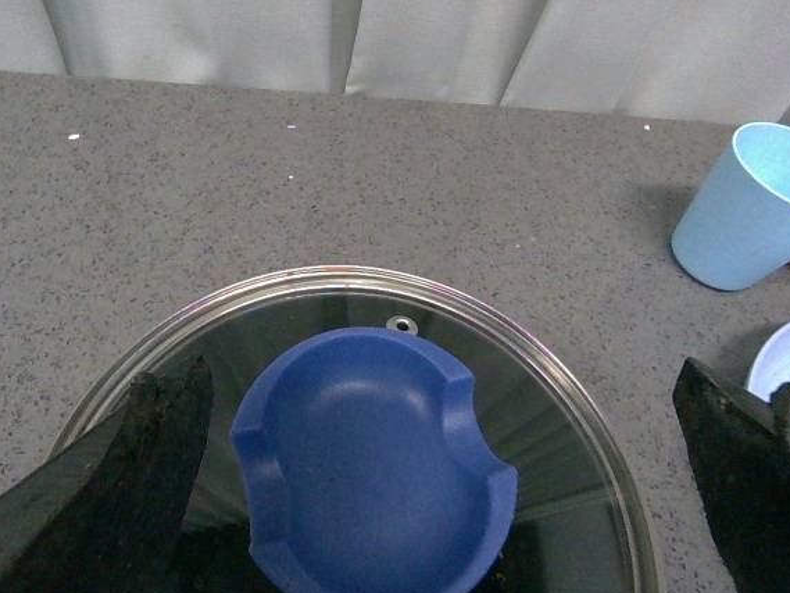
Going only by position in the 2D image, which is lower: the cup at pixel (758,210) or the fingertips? the fingertips
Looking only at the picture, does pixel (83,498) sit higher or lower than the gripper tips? lower
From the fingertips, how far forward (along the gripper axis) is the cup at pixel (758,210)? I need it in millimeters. 196
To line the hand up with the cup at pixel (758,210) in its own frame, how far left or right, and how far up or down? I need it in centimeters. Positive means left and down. -19, 5
